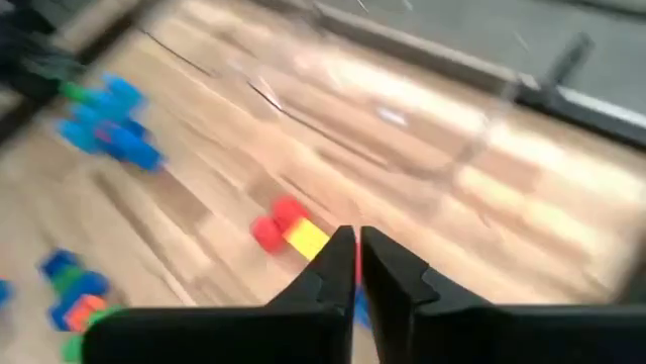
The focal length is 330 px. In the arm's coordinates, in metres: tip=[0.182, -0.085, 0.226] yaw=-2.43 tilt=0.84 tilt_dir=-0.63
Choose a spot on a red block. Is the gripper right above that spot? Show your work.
Red block: pixel (288, 210)
Spot straight below the gripper: (401, 307)
Offset right in the image ≈ -0.113 m
Offset up in the image ≈ 0.102 m
Image right, in the arm's axes = (cos(yaw), sin(yaw)) = (cos(-2.43), sin(-2.43)) = (-0.757, -0.653)
Image up, in the arm's axes = (-sin(yaw), cos(yaw)) = (0.653, -0.757)
Move = offset right × image right + offset up × image up = -0.113 × (-0.757, -0.653) + 0.102 × (0.653, -0.757) = (0.152, -0.003) m
Goal = tip + move = (0.182, -0.085) + (0.152, -0.003) = (0.334, -0.088) m
Distance to move = √(0.152² + (-0.003)²) = 0.152 m
Lined up (within 0.02 m)? 0.152 ≥ 0.02, so no
